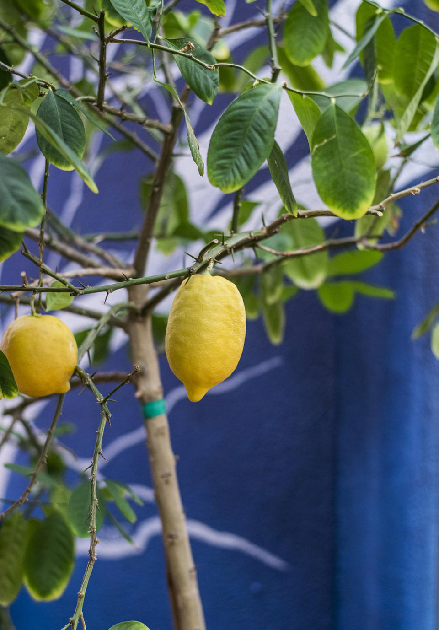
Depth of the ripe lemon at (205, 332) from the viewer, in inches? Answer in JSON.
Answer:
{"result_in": 22}
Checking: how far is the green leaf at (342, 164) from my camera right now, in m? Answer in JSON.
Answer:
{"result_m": 0.58}
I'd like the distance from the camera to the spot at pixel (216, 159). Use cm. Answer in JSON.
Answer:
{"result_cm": 55}
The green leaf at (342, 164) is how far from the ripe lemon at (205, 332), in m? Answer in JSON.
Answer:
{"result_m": 0.18}
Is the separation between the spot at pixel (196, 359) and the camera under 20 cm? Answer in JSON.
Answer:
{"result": false}
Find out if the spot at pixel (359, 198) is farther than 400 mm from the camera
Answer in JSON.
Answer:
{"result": true}
